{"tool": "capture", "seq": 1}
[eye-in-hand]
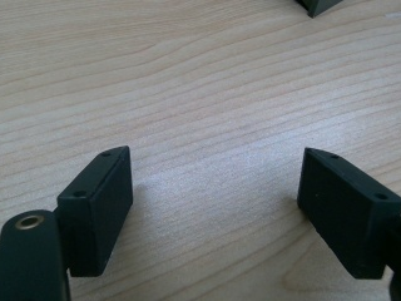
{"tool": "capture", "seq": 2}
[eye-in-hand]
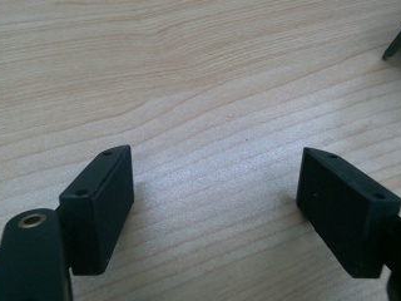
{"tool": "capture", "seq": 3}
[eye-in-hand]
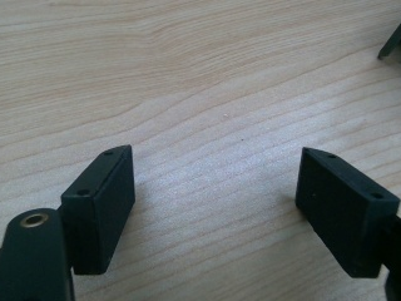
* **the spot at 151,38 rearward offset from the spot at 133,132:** 3.1 centimetres
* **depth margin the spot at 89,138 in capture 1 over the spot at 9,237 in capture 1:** 6.6 centimetres
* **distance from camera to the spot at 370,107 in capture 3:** 13.6 centimetres
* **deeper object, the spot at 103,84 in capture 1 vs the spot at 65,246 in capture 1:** the spot at 103,84 in capture 1
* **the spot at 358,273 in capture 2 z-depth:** 6.9 centimetres
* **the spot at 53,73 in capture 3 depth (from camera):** 13.8 centimetres
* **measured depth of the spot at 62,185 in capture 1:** 11.0 centimetres
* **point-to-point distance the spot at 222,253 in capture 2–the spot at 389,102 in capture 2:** 11.2 centimetres
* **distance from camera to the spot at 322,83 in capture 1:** 14.1 centimetres
